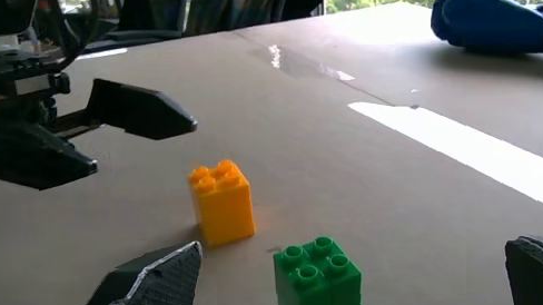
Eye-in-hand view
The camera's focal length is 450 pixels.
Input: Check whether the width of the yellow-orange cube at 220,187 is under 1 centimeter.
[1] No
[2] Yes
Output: 1
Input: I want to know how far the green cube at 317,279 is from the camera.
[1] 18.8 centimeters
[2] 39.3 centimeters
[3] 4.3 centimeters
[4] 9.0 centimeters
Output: 1
